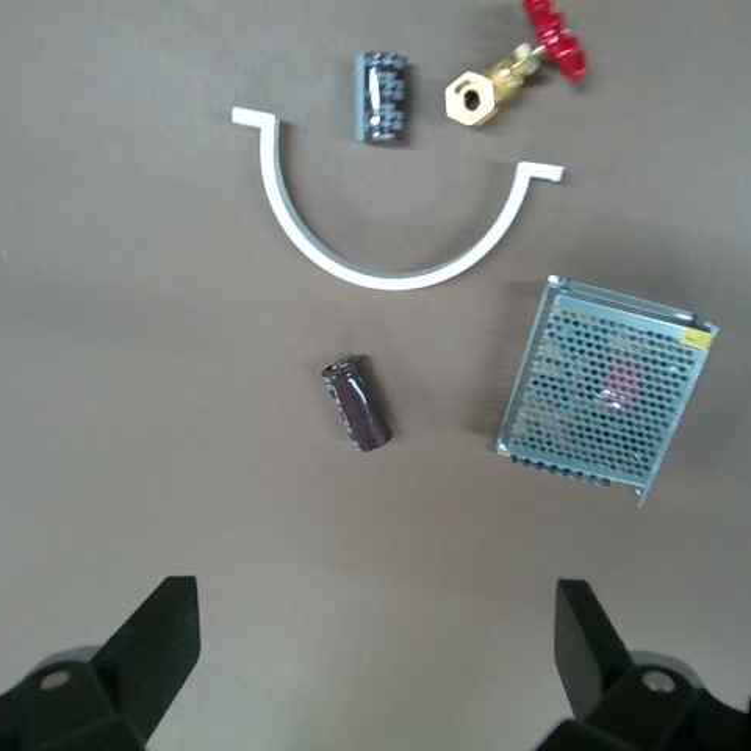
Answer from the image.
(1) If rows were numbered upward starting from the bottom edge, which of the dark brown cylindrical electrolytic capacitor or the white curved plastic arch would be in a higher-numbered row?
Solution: The white curved plastic arch
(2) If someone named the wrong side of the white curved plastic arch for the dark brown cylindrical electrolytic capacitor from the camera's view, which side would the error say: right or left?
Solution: Right
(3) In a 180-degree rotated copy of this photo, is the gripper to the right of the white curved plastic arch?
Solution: Yes
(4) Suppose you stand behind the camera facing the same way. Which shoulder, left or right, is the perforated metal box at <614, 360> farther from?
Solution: Left
